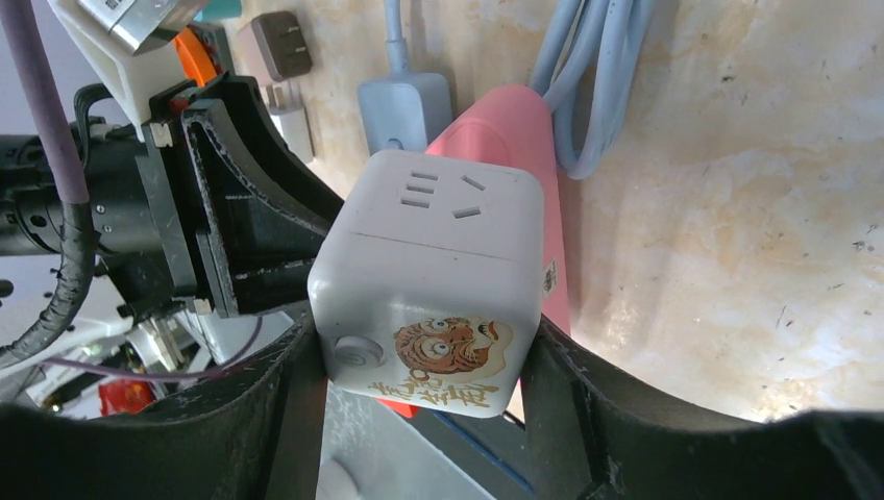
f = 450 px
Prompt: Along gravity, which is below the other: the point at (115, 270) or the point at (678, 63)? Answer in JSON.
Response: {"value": "point at (678, 63)"}

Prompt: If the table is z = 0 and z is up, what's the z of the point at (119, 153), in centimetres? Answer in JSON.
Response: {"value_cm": 14.4}

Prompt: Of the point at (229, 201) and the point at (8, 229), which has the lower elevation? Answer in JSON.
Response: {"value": "point at (229, 201)"}

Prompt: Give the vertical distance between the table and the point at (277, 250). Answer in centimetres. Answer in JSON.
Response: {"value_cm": 10.7}

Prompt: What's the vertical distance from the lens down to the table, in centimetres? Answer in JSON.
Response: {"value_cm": 19.1}

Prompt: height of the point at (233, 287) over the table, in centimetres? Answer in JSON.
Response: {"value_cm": 13.2}

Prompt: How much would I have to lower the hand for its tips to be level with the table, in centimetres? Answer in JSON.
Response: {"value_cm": 11.0}

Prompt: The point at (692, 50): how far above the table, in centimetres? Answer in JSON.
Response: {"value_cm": 0.0}

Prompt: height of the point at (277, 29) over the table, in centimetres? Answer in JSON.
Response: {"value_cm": 1.6}

